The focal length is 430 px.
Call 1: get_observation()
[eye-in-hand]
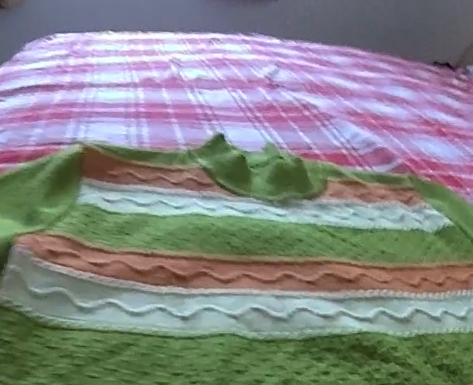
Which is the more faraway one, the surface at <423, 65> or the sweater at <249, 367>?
surface at <423, 65>
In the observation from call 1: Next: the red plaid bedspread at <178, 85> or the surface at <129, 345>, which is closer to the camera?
surface at <129, 345>
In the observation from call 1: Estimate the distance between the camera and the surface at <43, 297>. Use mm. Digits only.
214
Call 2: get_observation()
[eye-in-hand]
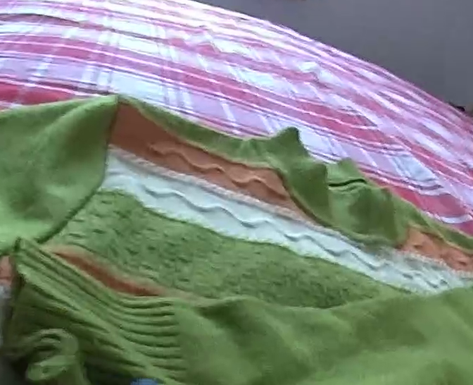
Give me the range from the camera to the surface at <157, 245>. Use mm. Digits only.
182
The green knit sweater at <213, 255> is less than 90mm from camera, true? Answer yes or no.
No.
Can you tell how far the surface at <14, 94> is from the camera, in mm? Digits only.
265
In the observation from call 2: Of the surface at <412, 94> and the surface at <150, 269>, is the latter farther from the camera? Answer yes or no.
No.
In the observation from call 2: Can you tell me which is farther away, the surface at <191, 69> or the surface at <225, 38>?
surface at <225, 38>
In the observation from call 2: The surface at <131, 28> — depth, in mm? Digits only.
586
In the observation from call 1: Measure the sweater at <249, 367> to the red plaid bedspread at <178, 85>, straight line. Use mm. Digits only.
568
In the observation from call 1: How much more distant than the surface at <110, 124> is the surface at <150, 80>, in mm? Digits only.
229
